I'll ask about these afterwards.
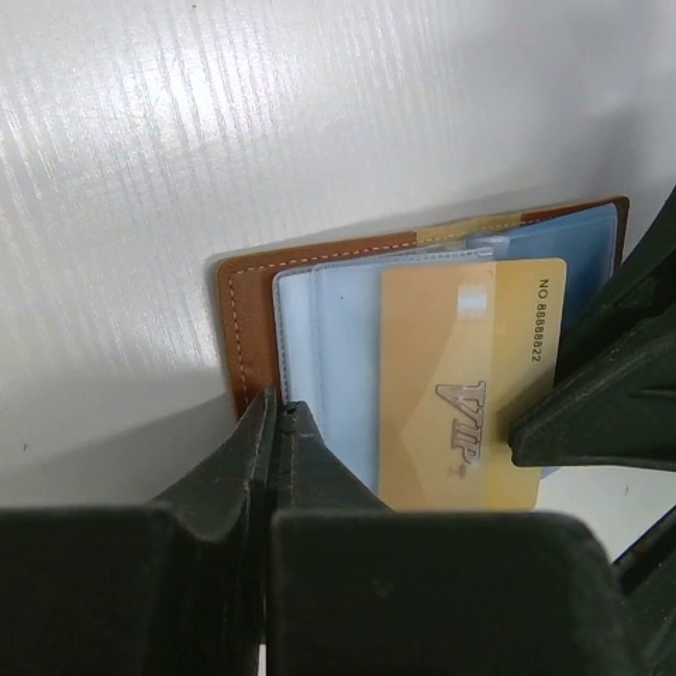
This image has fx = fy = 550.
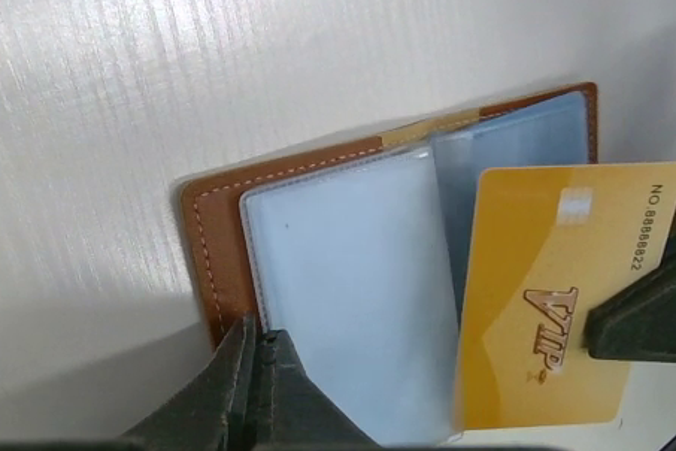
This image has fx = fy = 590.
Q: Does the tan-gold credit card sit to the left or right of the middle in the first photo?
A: right
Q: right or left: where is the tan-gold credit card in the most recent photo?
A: right
